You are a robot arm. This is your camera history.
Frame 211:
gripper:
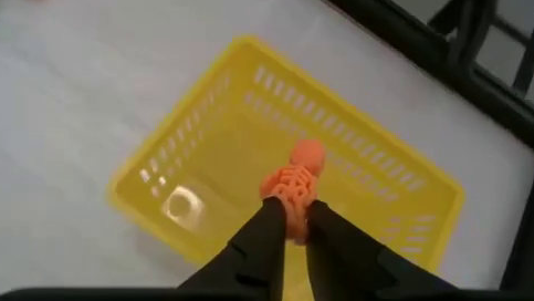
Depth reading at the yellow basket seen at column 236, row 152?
0.23 m
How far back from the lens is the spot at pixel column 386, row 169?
0.20 m
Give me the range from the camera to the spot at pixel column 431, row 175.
0.19 m
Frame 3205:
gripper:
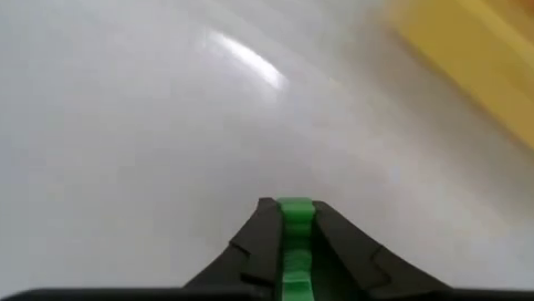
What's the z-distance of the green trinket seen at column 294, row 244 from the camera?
0.10 m
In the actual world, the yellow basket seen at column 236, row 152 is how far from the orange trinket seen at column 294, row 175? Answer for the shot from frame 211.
0.12 m
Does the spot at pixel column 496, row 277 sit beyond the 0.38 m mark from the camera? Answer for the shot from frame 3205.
no
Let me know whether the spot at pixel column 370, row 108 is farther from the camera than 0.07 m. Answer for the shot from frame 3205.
yes
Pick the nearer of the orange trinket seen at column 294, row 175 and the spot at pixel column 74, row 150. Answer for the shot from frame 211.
the orange trinket seen at column 294, row 175
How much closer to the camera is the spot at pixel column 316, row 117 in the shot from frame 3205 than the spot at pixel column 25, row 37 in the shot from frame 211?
0.08 m
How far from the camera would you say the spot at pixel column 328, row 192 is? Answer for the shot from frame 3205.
0.15 m
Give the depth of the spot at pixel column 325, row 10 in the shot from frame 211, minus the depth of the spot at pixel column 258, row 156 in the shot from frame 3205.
0.14 m
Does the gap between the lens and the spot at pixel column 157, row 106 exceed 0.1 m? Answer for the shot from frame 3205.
yes
